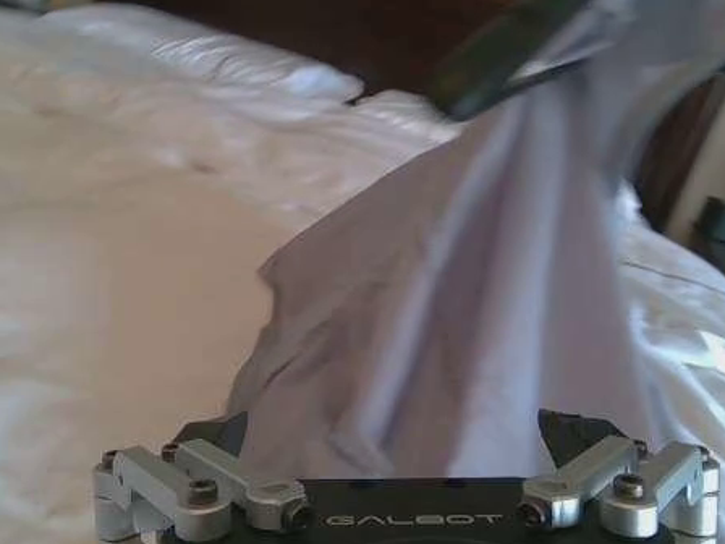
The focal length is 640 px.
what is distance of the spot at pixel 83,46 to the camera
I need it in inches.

Around 53 in.

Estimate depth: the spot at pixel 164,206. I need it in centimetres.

Its depth is about 77 cm.

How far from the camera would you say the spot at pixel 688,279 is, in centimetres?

I'd estimate 93 cm.

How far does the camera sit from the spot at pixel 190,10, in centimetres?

Around 201 cm.

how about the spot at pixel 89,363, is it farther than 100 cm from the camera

No.

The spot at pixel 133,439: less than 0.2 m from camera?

No.

